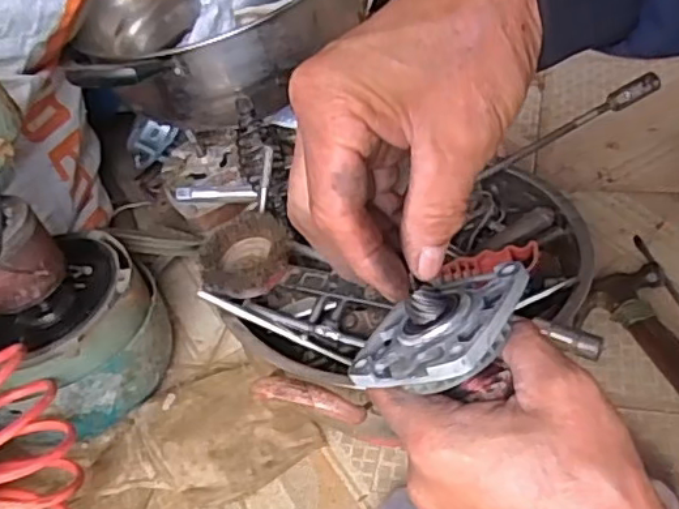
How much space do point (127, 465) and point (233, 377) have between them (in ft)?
0.393

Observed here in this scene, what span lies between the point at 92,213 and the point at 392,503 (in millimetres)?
488

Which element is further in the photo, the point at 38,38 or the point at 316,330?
the point at 38,38

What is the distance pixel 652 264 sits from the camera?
0.722 meters

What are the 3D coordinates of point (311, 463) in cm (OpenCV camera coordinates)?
(-2.5, 18.4, 64.0)

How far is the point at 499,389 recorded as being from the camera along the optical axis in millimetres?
297

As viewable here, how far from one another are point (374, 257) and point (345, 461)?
0.404m

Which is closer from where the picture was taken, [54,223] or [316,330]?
[316,330]

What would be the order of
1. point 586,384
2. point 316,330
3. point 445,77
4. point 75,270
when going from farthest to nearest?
point 75,270 → point 316,330 → point 586,384 → point 445,77

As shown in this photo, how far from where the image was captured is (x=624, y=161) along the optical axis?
867mm

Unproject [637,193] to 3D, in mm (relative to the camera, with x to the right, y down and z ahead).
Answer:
(344, -70, 830)

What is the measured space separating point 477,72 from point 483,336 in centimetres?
9.5

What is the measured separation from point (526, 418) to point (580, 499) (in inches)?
1.34

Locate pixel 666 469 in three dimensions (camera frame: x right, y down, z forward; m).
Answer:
(0.264, 0.173, 0.580)

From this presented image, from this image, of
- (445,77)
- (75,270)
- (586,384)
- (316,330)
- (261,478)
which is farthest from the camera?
(75,270)

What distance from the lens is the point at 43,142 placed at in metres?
0.775

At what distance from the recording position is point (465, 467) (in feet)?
0.901

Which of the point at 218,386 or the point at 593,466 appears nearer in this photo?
the point at 593,466

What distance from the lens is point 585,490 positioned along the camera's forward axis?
0.864 feet

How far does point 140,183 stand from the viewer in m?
0.997

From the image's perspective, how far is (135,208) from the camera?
0.917 metres

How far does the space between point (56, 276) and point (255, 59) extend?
269 millimetres

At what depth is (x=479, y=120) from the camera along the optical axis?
252 millimetres
